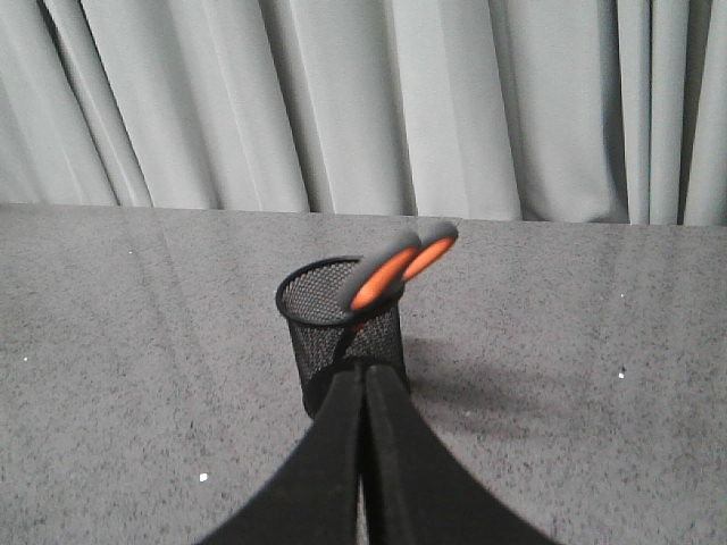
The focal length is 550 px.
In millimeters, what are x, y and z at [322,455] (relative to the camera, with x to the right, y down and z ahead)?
(-7, 28, 80)

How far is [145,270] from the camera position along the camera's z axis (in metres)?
0.666

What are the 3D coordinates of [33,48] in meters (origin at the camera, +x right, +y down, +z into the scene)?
(-0.465, -0.295, 0.780)

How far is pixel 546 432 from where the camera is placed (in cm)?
36.8

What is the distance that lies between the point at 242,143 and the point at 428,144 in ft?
0.823

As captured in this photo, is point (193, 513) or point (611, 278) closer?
point (193, 513)

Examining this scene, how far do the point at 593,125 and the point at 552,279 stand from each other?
0.615ft

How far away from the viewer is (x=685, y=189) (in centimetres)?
59.4

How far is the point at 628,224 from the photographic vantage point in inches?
23.50

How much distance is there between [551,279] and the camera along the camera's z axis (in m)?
0.526

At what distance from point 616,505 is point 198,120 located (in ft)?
2.264

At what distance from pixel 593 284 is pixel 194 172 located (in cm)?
55.7

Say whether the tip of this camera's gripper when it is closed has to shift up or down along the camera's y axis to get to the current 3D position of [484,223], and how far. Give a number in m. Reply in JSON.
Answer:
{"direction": "up", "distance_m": 0.075}

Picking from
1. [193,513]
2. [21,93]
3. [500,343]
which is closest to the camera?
[193,513]

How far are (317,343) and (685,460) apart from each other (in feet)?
0.760

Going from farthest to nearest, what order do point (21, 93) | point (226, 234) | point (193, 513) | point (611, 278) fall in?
point (21, 93) > point (226, 234) > point (611, 278) > point (193, 513)

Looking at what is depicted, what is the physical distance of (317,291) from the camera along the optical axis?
0.420m

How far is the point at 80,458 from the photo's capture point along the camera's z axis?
0.406 m

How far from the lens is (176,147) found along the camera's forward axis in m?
0.779

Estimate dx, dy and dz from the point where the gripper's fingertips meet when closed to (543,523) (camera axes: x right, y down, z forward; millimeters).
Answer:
(97, 114, 194)

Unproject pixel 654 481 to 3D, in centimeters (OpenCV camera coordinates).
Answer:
(16.6, 12.8, 32.4)

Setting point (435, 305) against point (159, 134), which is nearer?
point (435, 305)

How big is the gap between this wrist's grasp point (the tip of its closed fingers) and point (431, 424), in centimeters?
28.5

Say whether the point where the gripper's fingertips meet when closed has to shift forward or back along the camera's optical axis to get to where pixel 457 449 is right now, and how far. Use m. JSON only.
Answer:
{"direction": "forward", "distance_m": 0.247}

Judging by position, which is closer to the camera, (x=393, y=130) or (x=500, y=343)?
(x=500, y=343)

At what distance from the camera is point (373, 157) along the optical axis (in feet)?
2.257

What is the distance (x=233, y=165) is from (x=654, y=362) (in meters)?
0.595
